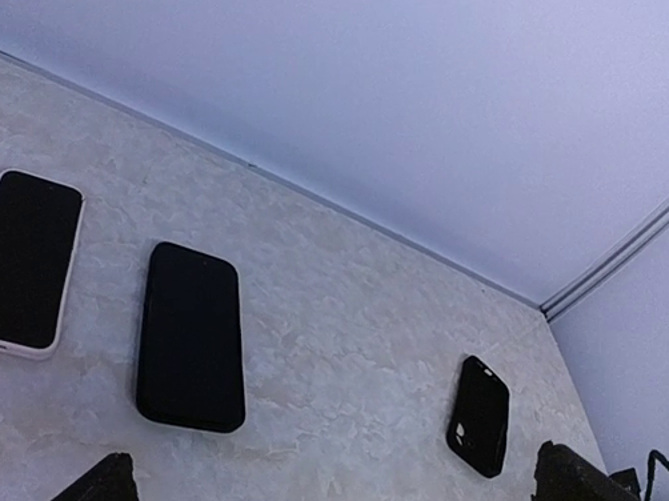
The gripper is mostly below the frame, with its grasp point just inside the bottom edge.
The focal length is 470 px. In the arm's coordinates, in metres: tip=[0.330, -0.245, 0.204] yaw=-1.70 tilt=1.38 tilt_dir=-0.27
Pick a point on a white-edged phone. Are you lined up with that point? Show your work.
White-edged phone: pixel (16, 263)
Spot straight below the gripper: below the picture
Error right in the picture ≈ -0.125 m
Error up in the picture ≈ 0.160 m
Picture right, in the arm's axes = (cos(yaw), sin(yaw)) = (cos(-1.70), sin(-1.70)) = (-0.129, -0.992)
Picture up, in the arm's axes = (-sin(yaw), cos(yaw)) = (0.992, -0.129)
Move = error right × picture right + error up × picture up = -0.125 × (-0.129, -0.992) + 0.160 × (0.992, -0.129) = (0.175, 0.103) m
New position = tip + move = (0.330, -0.245) + (0.175, 0.103) = (0.505, -0.142) m
Length of the move = √(0.175² + 0.103²) = 0.203 m
Lined up (within 0.02 m)? 0.203 ≥ 0.02, so no
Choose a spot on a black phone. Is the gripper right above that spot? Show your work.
Black phone: pixel (189, 335)
Spot straight below the gripper: below the picture
Error right in the picture ≈ 0.007 m
Error up in the picture ≈ 0.170 m
Picture right, in the arm's axes = (cos(yaw), sin(yaw)) = (cos(-1.70), sin(-1.70)) = (-0.129, -0.992)
Picture up, in the arm's axes = (-sin(yaw), cos(yaw)) = (0.992, -0.129)
Move = error right × picture right + error up × picture up = 0.007 × (-0.129, -0.992) + 0.170 × (0.992, -0.129) = (0.168, -0.029) m
New position = tip + move = (0.330, -0.245) + (0.168, -0.029) = (0.498, -0.274) m
Length of the move = √(0.168² + (-0.029)²) = 0.170 m
Lined up (within 0.02 m)? 0.170 ≥ 0.02, so no
